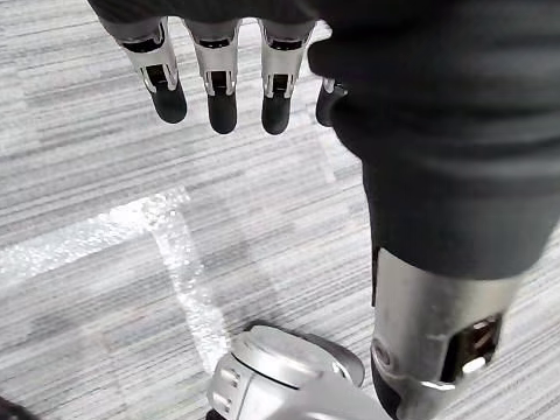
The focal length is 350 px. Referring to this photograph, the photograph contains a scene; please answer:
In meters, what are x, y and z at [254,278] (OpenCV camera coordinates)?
(-0.040, 0.108, 0.556)

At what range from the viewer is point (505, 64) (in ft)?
0.159

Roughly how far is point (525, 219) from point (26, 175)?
59.8 centimetres

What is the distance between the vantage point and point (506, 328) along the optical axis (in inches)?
26.12

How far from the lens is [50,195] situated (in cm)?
49.9

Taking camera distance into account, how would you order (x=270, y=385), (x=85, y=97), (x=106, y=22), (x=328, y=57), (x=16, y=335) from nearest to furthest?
(x=328, y=57)
(x=106, y=22)
(x=270, y=385)
(x=16, y=335)
(x=85, y=97)

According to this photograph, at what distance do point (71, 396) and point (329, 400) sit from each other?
398mm

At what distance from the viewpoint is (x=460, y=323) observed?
0.077m

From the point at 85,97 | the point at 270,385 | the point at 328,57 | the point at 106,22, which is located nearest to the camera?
the point at 328,57

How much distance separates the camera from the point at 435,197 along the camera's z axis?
0.063 meters

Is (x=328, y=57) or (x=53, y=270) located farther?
(x=53, y=270)

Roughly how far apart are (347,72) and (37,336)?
57.6cm

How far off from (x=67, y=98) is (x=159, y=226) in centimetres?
24.0

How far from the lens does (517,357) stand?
0.660 metres

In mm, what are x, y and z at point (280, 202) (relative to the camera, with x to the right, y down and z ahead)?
(0, -12, 583)

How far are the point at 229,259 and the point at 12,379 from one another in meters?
0.337

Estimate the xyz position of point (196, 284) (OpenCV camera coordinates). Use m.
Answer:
(-0.128, 0.114, 0.533)

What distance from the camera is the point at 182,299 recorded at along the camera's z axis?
0.525 m

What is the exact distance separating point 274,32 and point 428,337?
0.376 feet

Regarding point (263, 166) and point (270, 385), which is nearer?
point (270, 385)

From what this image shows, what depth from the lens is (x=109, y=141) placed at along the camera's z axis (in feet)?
1.736

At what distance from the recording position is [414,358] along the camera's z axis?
8.7 cm

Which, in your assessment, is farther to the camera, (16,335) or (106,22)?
(16,335)
